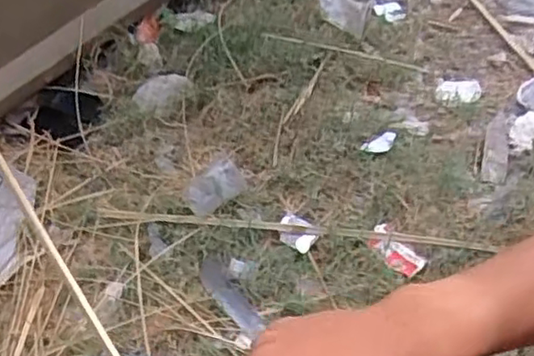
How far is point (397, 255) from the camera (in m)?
0.915
